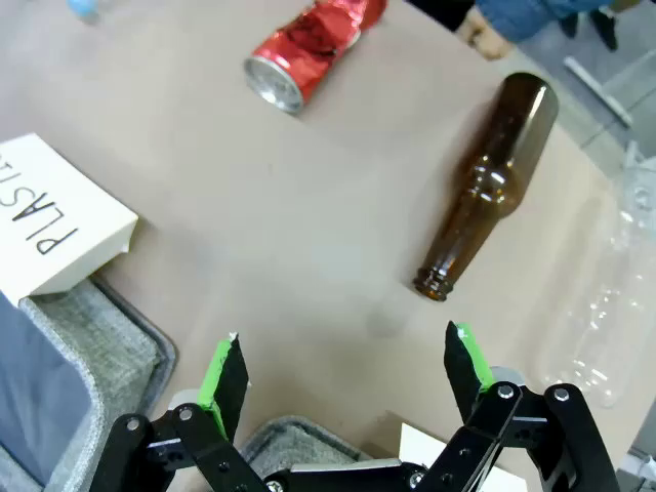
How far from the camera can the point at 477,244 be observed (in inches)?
9.21

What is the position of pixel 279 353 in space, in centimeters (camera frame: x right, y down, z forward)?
(-3.3, 6.7, 24.5)

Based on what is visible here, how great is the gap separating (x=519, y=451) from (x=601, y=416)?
0.106m

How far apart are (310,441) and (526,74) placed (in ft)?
1.026

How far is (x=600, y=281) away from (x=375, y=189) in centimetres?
23.0

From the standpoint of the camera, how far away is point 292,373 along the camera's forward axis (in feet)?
0.804

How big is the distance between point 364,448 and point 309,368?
0.241ft

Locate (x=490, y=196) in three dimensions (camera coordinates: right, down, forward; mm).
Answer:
(106, -37, 228)

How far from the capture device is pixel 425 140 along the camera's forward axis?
0.897ft

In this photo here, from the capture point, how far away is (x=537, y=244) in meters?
0.277

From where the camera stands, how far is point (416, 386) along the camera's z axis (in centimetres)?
25.4

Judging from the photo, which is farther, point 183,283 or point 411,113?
point 411,113

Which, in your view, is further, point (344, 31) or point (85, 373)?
point (344, 31)

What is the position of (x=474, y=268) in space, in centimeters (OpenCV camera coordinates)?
(11.0, 1.1, 26.8)

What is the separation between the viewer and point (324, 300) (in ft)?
0.828

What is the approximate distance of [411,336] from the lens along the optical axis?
0.842ft

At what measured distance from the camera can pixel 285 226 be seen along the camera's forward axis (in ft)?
0.834

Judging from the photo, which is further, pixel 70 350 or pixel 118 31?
pixel 118 31

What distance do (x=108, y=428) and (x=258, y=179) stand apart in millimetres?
184

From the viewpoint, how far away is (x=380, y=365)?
0.252 meters

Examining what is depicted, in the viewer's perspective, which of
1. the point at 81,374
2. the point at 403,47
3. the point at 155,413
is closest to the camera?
the point at 81,374

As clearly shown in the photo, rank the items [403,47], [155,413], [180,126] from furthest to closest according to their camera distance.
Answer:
[403,47] > [180,126] > [155,413]

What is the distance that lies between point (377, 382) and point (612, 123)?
1.960 metres
